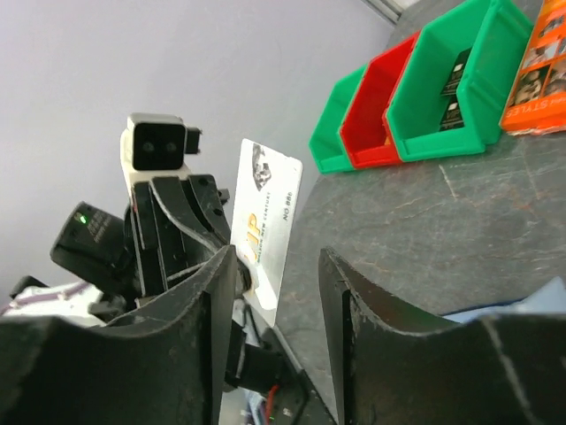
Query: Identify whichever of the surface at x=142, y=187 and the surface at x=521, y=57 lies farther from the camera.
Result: surface at x=521, y=57
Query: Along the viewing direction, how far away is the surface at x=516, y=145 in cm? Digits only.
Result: 35.1
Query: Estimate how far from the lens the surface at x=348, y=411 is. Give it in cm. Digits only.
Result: 8.4
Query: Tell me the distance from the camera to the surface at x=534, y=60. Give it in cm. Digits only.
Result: 34.7
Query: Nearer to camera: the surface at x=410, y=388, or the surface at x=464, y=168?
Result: surface at x=410, y=388
